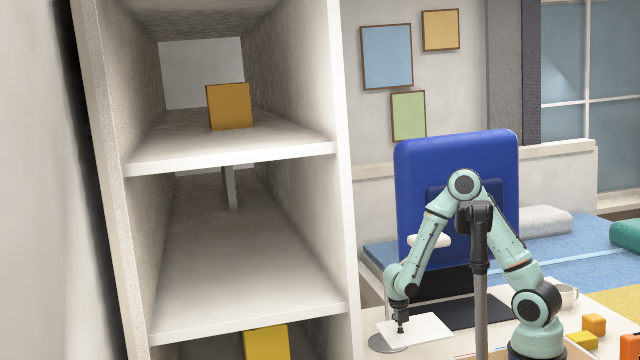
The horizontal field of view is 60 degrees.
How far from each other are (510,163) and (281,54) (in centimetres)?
118.6

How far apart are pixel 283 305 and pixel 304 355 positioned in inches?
25.62

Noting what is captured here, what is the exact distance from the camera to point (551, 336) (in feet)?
5.31

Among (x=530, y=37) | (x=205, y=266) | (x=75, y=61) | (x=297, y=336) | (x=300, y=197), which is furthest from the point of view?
(x=530, y=37)

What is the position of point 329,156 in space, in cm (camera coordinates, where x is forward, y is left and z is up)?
(143.4, -2.5, 6.1)

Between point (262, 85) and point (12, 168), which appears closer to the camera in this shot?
point (12, 168)

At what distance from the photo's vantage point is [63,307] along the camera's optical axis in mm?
973

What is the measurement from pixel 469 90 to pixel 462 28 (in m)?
0.49

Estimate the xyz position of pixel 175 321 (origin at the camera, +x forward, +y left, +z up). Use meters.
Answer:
(1.401, 0.366, -0.358)

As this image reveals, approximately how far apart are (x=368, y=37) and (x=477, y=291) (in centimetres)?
306.4

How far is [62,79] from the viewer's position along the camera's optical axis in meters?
1.18

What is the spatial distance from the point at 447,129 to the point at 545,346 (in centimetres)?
303.4

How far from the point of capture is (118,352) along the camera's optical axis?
4.652 feet

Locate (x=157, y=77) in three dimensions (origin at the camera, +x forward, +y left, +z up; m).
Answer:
(2.935, 0.862, 0.544)

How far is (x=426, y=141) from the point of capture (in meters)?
2.42

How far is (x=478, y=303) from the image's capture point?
1.43m

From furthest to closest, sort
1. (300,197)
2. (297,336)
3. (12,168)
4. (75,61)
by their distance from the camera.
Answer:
(297,336), (300,197), (75,61), (12,168)

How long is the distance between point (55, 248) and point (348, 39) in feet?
11.47

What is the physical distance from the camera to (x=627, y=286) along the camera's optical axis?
121.60 inches

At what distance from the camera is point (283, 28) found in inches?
73.89

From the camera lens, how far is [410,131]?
4.38 meters

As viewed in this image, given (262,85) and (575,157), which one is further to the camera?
(575,157)

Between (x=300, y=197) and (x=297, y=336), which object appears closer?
(x=300, y=197)
